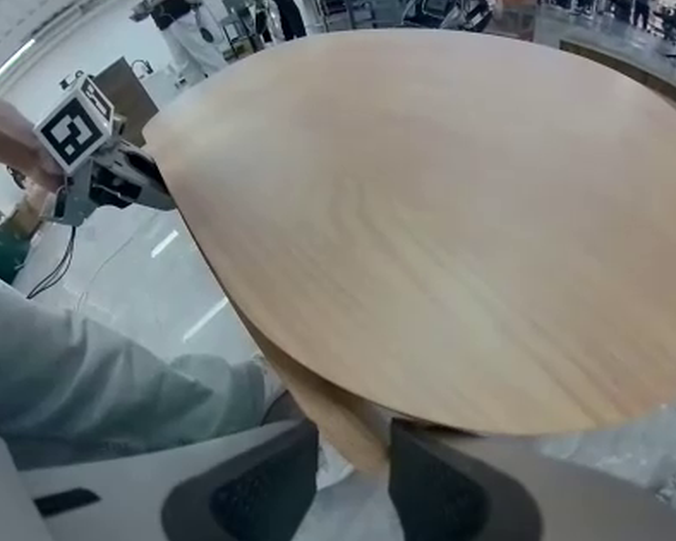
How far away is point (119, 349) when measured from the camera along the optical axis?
0.257 meters

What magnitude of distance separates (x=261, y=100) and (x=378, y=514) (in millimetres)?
661

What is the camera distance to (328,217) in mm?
115

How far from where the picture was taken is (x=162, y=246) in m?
1.020

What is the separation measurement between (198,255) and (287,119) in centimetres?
83.1

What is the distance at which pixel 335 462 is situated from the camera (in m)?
0.370

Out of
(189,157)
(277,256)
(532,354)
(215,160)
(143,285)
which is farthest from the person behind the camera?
(143,285)

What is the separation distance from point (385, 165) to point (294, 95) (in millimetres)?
201

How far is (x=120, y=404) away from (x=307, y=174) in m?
0.327

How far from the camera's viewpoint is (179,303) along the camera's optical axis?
79.3 centimetres

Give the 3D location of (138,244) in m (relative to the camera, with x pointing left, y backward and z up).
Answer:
(0.982, -1.115, 0.143)

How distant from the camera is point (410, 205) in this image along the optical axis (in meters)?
0.111

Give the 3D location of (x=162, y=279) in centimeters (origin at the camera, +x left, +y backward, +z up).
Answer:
(67.1, -89.3, -2.2)

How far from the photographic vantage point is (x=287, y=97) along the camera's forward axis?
25.6 centimetres

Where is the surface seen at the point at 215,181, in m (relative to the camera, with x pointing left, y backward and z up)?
(0.090, -0.179, 0.066)

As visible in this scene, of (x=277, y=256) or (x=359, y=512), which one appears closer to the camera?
(x=277, y=256)

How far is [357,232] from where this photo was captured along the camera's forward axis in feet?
0.356

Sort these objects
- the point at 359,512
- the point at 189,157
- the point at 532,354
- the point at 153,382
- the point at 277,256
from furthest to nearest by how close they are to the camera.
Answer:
1. the point at 359,512
2. the point at 153,382
3. the point at 189,157
4. the point at 277,256
5. the point at 532,354

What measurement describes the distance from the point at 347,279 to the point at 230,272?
0.190 ft

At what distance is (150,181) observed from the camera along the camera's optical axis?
0.270 m

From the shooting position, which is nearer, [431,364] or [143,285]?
[431,364]

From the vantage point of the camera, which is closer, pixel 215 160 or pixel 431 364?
pixel 431 364
